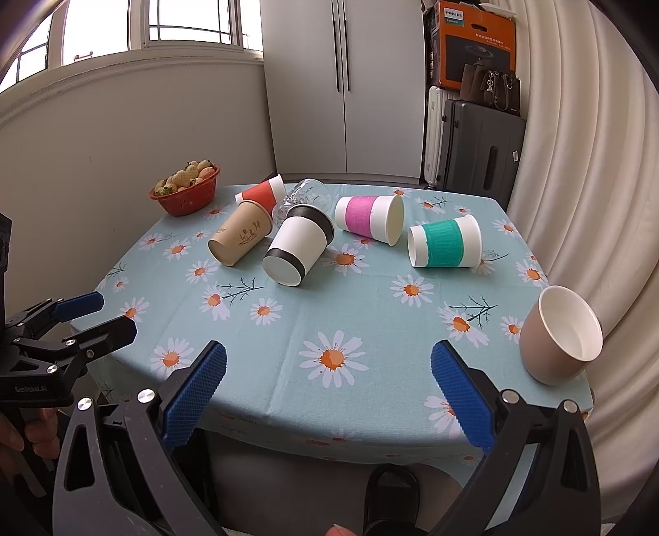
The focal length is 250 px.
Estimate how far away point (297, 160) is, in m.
1.63
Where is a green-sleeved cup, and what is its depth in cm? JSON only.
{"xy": [449, 243], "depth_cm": 28.9}
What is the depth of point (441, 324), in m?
0.26
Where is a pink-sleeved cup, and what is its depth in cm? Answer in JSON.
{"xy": [376, 218], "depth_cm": 34.0}
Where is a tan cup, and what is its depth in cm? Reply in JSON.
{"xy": [248, 226], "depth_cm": 35.0}
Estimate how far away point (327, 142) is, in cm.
150.6
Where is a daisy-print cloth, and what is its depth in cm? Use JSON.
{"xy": [325, 356], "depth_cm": 24.5}
